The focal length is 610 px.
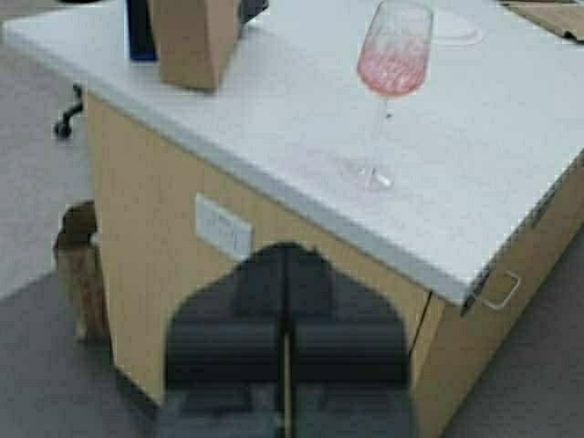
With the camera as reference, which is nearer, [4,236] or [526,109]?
[526,109]

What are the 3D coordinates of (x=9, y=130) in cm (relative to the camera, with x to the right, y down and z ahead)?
(-113.3, -41.8, 239.1)

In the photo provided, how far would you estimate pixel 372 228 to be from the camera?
0.697m

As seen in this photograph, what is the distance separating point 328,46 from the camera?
3.685 ft

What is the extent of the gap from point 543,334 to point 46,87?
7.444 ft

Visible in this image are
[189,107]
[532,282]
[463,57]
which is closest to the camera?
[189,107]

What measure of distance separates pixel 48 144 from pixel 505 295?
1.848 m

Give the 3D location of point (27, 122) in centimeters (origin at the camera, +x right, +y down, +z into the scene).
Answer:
(-108.6, -46.1, 244.9)

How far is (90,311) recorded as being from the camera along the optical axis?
151.8 centimetres

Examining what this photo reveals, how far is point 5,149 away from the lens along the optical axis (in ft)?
7.496

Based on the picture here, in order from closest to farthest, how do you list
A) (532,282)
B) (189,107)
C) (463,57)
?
(189,107)
(463,57)
(532,282)

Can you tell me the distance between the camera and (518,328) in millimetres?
1763

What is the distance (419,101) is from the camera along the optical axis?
98.1 cm

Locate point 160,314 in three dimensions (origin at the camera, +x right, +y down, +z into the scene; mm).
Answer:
(-261, 152, 1168)

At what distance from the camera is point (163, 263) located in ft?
3.537

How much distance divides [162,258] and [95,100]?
0.290m

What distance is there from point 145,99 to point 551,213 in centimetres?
79.1

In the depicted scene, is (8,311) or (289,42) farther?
(8,311)

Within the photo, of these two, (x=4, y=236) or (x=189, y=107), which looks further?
(x=4, y=236)

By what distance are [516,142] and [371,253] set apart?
347 millimetres

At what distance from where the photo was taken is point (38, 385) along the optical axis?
146.7cm

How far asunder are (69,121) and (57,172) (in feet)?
1.224

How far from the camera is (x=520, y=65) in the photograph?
1.152m
